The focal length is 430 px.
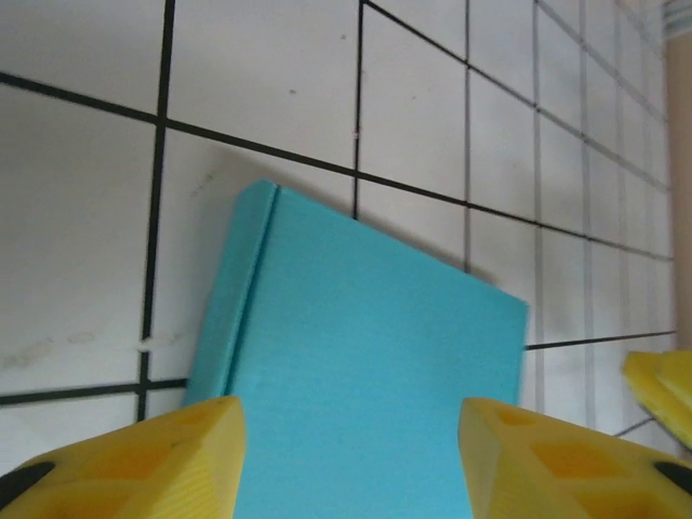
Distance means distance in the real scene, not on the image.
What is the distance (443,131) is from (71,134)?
21.0 centimetres

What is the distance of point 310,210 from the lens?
0.171 meters

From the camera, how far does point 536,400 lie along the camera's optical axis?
0.337 m

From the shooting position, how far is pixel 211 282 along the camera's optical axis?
17.4 cm

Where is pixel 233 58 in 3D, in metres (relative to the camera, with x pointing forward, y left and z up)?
(0.185, 0.048, 0.088)

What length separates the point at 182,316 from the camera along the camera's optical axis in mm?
165

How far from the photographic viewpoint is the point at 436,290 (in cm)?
21.8

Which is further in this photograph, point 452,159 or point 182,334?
point 452,159

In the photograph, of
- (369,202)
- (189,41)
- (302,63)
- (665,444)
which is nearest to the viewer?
(189,41)

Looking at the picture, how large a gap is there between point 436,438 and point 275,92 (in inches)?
7.30

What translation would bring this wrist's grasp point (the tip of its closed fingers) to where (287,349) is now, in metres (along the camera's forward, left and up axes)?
(0.068, 0.023, 0.001)

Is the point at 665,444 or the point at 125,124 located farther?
the point at 665,444

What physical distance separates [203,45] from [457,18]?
0.648ft

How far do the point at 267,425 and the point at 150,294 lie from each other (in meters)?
0.065

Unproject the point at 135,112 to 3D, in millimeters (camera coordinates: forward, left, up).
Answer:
(158, 78, 56)

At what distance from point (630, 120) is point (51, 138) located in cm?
60.3

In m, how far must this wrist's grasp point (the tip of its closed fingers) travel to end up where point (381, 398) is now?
0.103

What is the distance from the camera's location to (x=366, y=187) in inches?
9.10

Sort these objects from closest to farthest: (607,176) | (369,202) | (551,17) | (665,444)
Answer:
(369,202) → (551,17) → (607,176) → (665,444)

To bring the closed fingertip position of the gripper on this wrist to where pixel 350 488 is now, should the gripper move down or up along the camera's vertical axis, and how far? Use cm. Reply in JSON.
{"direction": "down", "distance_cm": 6.2}

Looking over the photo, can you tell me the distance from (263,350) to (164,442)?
0.085 metres

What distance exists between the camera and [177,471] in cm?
6.2

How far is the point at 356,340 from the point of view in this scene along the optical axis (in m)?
0.184

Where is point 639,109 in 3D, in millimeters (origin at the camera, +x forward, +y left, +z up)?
(544, -380, 196)

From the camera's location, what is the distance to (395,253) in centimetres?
20.1

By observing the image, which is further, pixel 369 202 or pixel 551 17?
pixel 551 17

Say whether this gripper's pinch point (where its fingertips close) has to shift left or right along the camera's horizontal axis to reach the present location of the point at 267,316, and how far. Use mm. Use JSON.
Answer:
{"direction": "left", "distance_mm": 29}
